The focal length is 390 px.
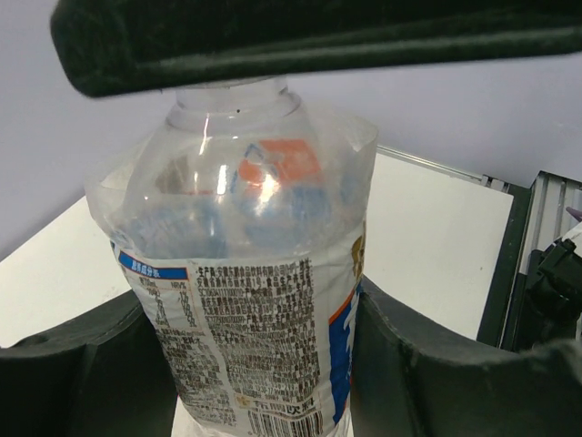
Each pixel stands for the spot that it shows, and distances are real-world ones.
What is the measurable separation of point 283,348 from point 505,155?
80.3cm

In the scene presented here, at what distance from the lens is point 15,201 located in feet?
2.033

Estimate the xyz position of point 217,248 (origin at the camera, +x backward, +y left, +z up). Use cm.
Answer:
(-7.6, 1.4, -0.6)

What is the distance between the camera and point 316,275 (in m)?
0.080

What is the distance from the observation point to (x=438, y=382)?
0.053m

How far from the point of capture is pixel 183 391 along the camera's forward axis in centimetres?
10.3

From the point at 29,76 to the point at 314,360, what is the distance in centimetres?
66.6

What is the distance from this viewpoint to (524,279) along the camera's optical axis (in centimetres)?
59.5

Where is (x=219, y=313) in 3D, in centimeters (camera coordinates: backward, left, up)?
(-8.2, 1.5, -2.0)

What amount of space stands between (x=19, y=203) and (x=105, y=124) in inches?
8.05

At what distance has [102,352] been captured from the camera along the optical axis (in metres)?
0.069

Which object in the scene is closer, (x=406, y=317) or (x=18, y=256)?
(x=406, y=317)

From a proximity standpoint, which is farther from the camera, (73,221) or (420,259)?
(73,221)

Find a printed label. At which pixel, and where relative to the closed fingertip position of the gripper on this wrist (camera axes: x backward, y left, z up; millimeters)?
[259,346], offset (62, -3, -10)

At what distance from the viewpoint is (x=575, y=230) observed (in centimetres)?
45.6

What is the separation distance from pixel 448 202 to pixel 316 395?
2.232ft

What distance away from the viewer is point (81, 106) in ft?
2.182

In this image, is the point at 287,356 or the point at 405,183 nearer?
the point at 287,356
